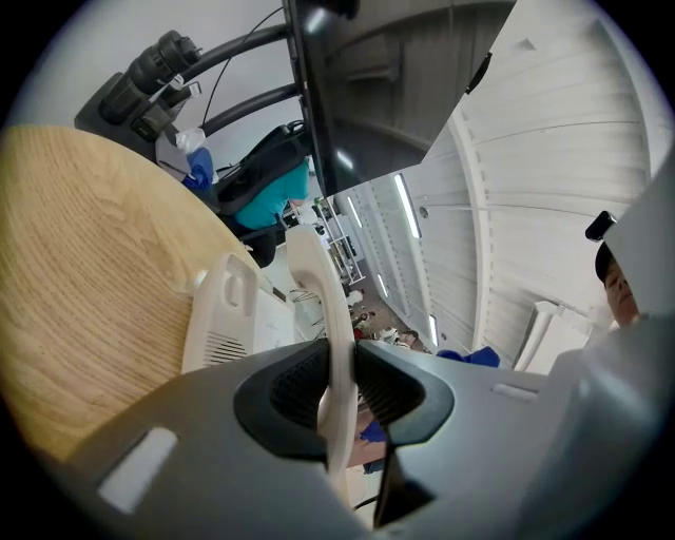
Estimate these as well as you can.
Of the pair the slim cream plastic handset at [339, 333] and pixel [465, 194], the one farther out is pixel [465, 194].
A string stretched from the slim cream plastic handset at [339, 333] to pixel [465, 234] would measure 283 cm.
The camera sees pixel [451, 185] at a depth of 191 cm.
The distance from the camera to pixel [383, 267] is 473 cm.
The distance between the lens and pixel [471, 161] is 132 cm.
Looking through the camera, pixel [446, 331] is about 360 cm away.
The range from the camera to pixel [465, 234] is 208 cm.
